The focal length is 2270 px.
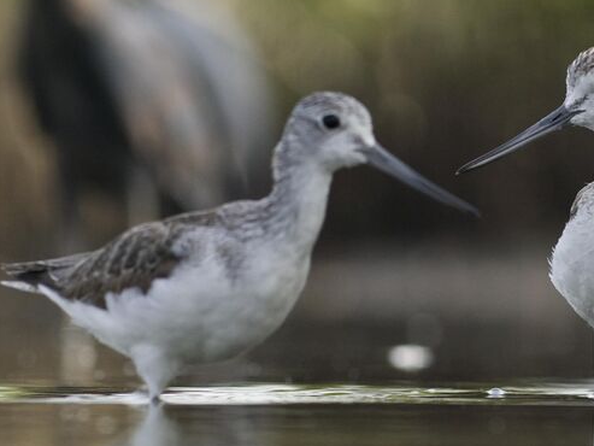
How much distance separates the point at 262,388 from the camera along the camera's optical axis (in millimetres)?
8182

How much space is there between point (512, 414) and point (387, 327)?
16.2ft

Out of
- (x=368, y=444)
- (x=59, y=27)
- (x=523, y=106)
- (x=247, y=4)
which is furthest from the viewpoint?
(x=247, y=4)

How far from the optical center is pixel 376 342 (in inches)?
432

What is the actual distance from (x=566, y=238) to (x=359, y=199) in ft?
38.0

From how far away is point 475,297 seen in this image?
15.1 metres

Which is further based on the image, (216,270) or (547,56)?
(547,56)

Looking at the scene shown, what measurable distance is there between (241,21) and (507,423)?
14.5 meters

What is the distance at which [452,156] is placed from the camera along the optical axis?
61.5 feet

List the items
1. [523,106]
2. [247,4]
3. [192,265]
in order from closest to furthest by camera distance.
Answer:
1. [192,265]
2. [523,106]
3. [247,4]

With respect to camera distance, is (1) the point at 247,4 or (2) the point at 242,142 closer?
(2) the point at 242,142

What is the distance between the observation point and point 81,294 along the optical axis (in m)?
8.25

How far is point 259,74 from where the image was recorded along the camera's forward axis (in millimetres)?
19215

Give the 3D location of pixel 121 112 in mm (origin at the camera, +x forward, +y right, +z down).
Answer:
(15818, -1221, -766)

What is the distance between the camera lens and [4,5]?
800 inches

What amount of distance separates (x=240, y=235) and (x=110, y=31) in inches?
333

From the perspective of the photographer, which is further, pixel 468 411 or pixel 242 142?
pixel 242 142

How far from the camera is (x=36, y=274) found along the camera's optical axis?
28.7 feet

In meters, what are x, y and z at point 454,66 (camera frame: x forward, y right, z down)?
(19.12, 1.33, -1.32)

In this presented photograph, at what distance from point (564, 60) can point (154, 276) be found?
1176 centimetres

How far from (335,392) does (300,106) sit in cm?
101

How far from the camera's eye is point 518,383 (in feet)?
27.6

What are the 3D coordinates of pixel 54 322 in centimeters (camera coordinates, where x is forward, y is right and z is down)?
(1347, -143, 59)
